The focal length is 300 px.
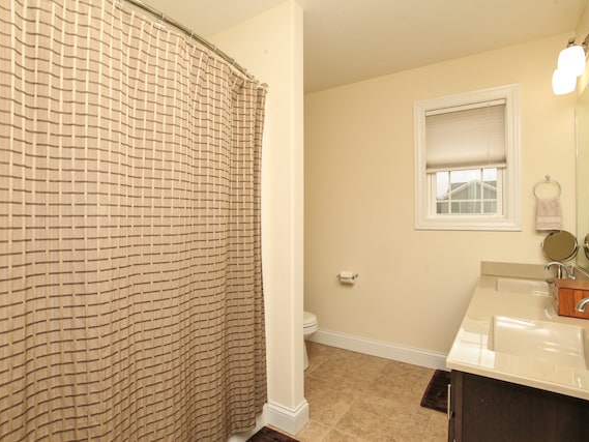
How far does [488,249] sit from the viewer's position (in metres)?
2.20

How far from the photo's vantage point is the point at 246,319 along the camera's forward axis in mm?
1600

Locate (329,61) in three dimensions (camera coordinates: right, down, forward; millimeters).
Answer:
(275, -1244, 2367)

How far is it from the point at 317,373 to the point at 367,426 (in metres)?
0.65

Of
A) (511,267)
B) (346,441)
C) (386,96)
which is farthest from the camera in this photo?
(386,96)

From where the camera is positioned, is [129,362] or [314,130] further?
[314,130]

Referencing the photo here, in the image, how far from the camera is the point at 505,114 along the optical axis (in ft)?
7.10

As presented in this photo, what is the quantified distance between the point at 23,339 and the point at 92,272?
0.23 metres

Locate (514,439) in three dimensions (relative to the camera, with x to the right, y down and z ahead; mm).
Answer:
(653, 647, 897)

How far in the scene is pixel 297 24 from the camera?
67.4 inches

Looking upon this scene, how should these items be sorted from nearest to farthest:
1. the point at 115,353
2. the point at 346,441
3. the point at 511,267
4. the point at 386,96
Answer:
the point at 115,353 → the point at 346,441 → the point at 511,267 → the point at 386,96

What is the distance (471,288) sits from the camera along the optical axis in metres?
2.27

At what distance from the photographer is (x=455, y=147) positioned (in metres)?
2.36

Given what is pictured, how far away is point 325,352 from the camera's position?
271 centimetres

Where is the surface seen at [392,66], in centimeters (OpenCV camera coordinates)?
(79, -124, 243)

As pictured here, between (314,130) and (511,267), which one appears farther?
(314,130)

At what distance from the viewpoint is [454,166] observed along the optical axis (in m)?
2.36

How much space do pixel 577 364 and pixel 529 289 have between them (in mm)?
925

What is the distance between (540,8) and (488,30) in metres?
0.27

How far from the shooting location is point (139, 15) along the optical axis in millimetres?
1133

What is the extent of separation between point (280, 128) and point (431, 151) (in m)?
1.39

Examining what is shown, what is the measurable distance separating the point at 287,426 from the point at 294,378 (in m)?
0.28

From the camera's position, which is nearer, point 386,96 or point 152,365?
point 152,365
